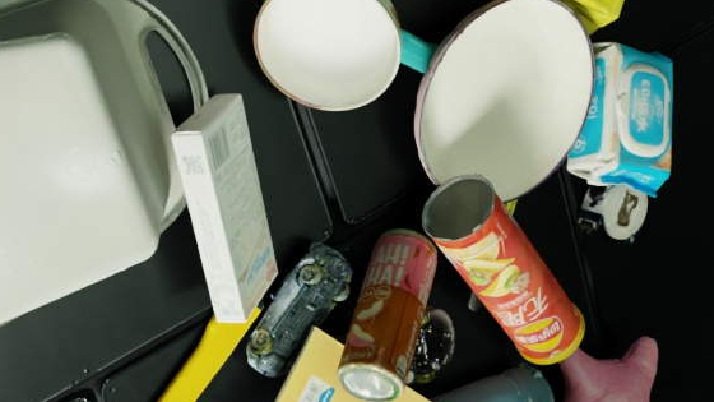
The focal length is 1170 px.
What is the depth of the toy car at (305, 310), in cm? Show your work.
Edges: (342, 253), (251, 368)
Physical size across the line of sight ≈ 12.3 cm
Size in the image = √((342 − 251)² + (368 − 253)²) = 147 px
Depth = focal length × physical size ÷ size in the image = 1170 × 12.3 ÷ 147 = 97.9 cm
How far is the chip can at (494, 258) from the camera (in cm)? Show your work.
Edges: (439, 185), (572, 353)
Physical size across the line of sight ≈ 19.5 cm
Size in the image = √((572 − 439)² + (353 − 185)²) = 214 px
Depth = focal length × physical size ÷ size in the image = 1170 × 19.5 ÷ 214 = 106.6 cm
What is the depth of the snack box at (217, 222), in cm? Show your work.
Edges: (204, 102), (248, 318)
Physical size across the line of sight ≈ 16.8 cm
Size in the image = √((248 − 204)² + (318 − 102)²) = 220 px
Depth = focal length × physical size ÷ size in the image = 1170 × 16.8 ÷ 220 = 89.3 cm
